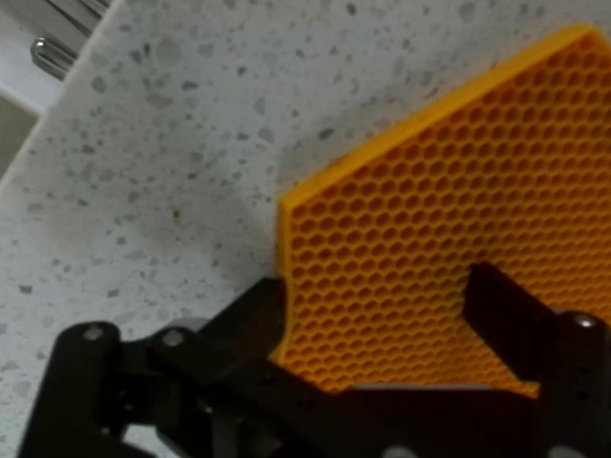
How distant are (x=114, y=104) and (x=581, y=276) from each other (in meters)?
0.17

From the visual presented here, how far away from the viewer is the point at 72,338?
103mm

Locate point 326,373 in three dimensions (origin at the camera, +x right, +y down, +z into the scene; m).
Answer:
(0.007, 0.051, 0.164)

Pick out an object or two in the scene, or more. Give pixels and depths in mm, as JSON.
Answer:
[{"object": "tabletop", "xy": [156, 159], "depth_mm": 118}, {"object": "mat", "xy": [473, 197], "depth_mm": 148}]

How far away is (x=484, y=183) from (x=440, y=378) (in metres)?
0.08

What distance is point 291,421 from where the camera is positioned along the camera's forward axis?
8.3 centimetres

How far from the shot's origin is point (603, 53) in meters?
0.14

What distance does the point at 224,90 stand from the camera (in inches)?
4.53

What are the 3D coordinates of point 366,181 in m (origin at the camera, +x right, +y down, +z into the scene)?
(0.017, -0.014, 0.134)

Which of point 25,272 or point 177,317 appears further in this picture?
point 177,317

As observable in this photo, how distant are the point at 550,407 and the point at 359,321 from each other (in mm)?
81

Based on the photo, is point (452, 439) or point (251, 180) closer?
point (452, 439)

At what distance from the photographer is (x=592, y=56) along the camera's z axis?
0.14m

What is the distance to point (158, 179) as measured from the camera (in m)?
0.12

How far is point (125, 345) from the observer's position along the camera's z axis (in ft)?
0.36

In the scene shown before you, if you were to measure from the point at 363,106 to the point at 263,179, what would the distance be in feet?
0.11

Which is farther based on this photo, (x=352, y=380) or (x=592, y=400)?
(x=352, y=380)

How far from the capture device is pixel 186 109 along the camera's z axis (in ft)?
0.38
